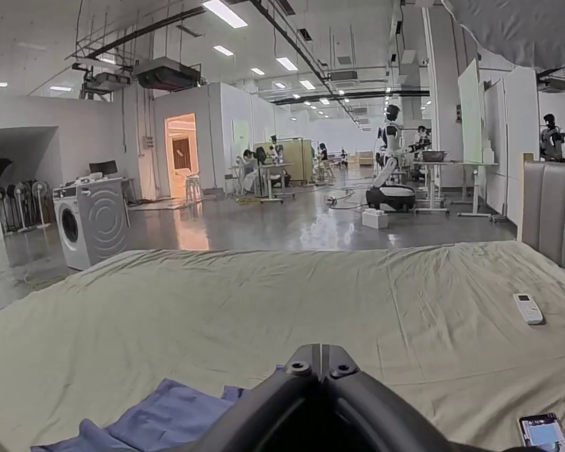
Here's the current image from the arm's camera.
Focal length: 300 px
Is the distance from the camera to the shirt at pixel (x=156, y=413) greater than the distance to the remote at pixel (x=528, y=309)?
No

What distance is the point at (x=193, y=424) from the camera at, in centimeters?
40.6 cm

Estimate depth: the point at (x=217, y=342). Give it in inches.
25.2 in

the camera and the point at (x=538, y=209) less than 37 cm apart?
No

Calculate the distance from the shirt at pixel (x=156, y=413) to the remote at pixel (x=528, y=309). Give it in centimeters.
82.1 cm

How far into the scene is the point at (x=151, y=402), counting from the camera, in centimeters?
45.1 cm

